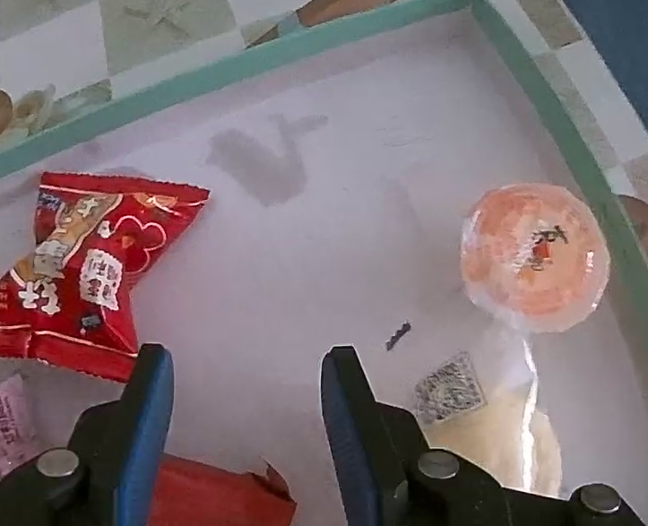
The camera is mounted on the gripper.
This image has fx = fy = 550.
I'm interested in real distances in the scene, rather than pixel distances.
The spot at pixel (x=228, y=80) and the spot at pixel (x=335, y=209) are 6.7 centimeters apart.
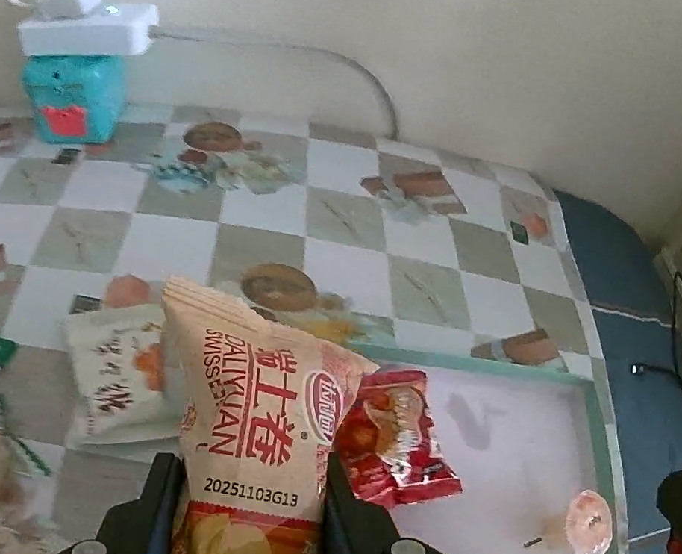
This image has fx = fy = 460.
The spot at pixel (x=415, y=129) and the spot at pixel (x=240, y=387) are 42.6 centimeters apart.
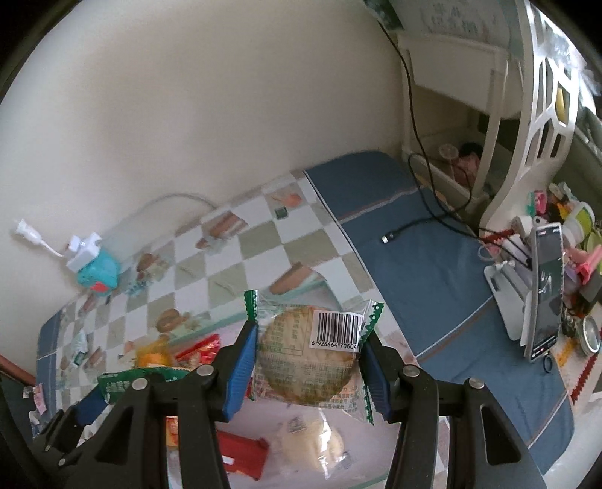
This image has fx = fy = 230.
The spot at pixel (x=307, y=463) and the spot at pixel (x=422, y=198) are 40.3 centimeters apart.
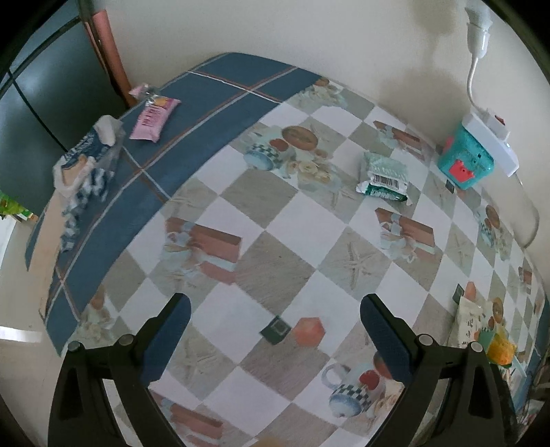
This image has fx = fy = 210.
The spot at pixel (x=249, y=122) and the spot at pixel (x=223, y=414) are 36.7 centimeters apart.
